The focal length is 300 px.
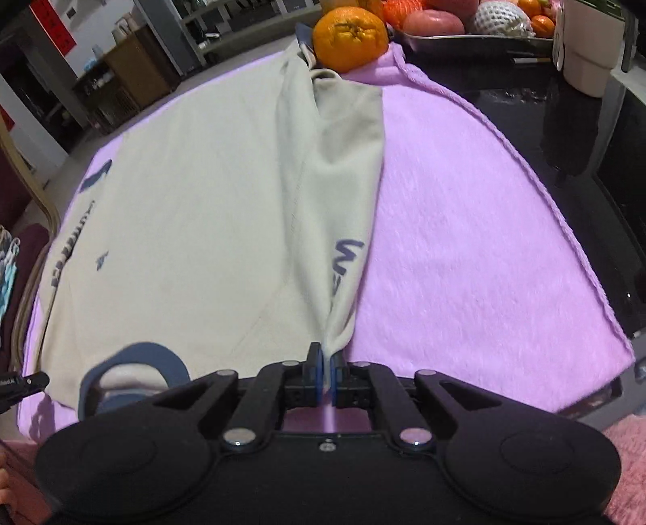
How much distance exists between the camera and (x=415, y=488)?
0.042 metres

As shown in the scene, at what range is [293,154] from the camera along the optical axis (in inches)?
9.43

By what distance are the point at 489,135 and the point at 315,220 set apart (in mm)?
177

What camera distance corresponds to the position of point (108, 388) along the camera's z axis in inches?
7.64

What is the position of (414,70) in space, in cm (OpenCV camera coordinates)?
(9.6, -23.7, 27.0)

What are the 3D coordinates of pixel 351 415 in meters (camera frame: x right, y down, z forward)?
(0.012, 0.071, 0.146)

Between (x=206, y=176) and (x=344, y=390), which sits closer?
(x=344, y=390)

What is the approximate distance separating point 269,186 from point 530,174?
22.0 cm

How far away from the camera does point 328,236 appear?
19.0 cm

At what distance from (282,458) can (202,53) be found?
98.56 inches

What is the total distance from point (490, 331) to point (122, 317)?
302mm

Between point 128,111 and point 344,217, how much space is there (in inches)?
103.88

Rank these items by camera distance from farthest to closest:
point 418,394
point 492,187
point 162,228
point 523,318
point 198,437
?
1. point 162,228
2. point 492,187
3. point 523,318
4. point 418,394
5. point 198,437

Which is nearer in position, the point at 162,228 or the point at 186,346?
the point at 186,346

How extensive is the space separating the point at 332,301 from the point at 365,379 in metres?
0.069

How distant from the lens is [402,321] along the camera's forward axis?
170 mm

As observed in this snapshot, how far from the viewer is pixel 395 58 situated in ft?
0.914

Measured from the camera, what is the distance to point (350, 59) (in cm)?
28.2

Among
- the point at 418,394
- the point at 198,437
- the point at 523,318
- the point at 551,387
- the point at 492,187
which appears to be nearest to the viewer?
the point at 198,437

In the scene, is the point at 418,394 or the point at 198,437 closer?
the point at 198,437

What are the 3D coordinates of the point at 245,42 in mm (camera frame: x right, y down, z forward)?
(-631, -1778, 1668)

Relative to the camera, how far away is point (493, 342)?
14.9cm

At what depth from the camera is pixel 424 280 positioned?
0.178 meters
